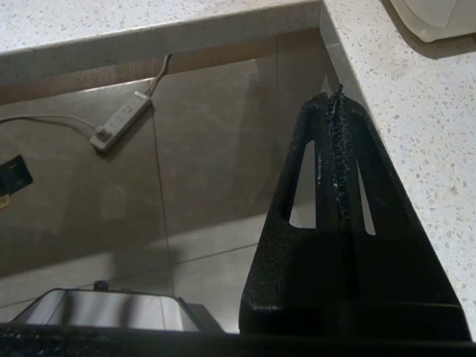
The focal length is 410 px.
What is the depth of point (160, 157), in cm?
122.0
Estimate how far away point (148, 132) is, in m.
1.260
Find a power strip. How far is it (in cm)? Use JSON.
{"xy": [112, 129], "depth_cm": 122.6}
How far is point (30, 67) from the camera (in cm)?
34.4
